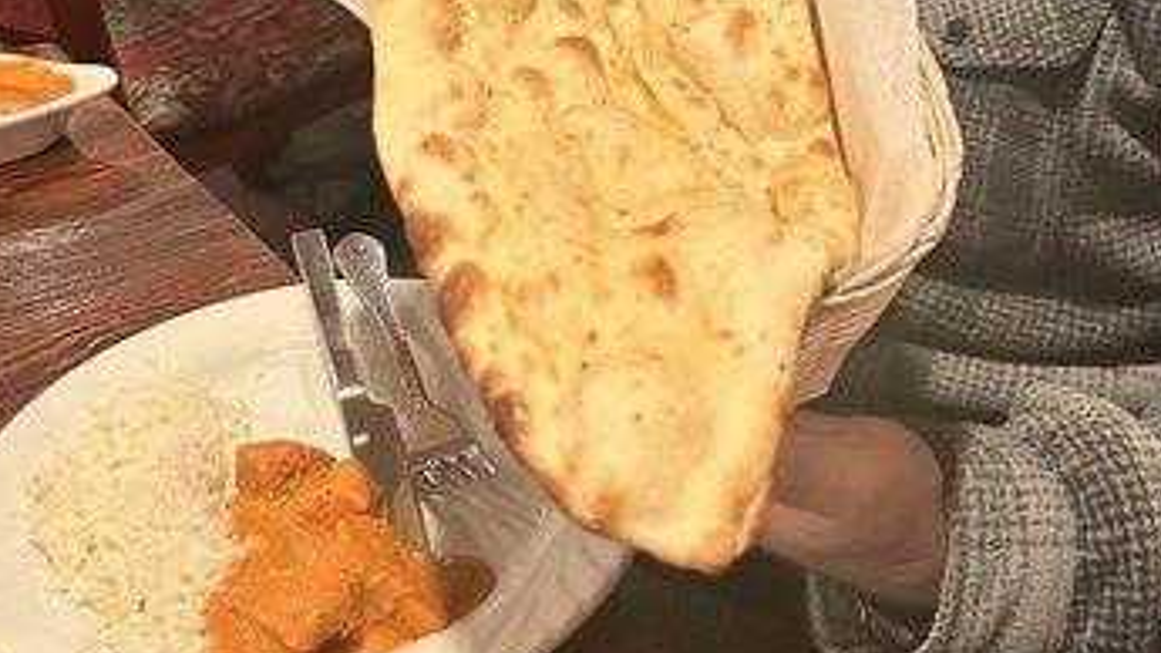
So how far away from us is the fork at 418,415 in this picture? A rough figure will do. around 99 cm
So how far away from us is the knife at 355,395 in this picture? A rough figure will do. around 99 cm
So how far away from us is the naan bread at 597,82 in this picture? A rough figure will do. around 79 cm
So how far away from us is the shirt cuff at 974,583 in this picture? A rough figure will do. around 92 cm
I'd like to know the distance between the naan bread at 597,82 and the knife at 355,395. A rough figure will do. around 26 cm
